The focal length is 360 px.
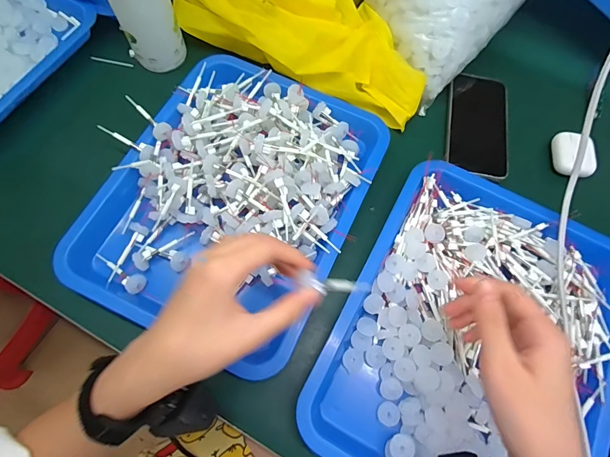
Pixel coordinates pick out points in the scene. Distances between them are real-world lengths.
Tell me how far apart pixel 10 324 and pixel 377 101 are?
4.079 ft

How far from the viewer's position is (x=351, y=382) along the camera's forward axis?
35.7 cm

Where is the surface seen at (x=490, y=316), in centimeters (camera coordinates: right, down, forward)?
(12.5, 5.9, 23.9)

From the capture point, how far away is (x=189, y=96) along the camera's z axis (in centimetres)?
43.5

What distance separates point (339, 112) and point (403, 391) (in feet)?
1.054

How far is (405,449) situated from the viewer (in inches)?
12.32

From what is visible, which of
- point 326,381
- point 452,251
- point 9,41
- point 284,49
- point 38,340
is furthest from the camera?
point 38,340

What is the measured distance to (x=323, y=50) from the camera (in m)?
0.441

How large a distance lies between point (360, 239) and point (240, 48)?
1.023ft

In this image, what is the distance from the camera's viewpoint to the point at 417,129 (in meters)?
0.467

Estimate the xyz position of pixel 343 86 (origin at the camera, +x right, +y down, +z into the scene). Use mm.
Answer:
(50, -185, 463)

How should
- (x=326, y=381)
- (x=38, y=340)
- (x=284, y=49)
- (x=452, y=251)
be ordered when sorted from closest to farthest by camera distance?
(x=326, y=381) < (x=452, y=251) < (x=284, y=49) < (x=38, y=340)

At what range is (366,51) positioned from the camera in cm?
44.3

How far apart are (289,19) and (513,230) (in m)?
0.360

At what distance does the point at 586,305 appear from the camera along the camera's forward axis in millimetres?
363

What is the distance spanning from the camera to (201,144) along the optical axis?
1.319ft

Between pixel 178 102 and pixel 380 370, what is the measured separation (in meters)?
0.383

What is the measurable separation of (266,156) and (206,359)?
0.711 ft

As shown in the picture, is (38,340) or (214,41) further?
(38,340)

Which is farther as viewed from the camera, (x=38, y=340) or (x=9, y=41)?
(x=38, y=340)

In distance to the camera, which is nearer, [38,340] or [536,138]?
[536,138]

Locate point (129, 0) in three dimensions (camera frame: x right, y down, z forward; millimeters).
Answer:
(-193, -251, 391)

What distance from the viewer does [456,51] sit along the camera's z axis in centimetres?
43.9
